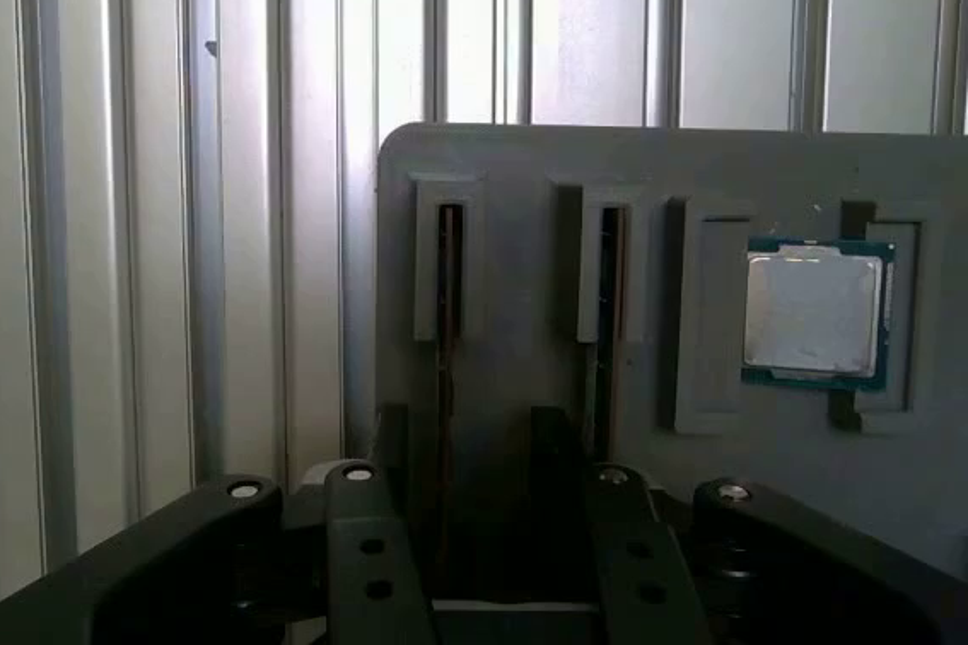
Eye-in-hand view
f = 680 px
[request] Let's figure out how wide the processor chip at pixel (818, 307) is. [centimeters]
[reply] ~3.3 cm
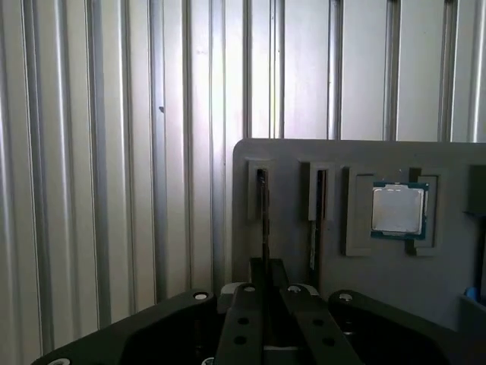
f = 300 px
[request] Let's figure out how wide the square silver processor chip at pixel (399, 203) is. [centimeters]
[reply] ~3.2 cm
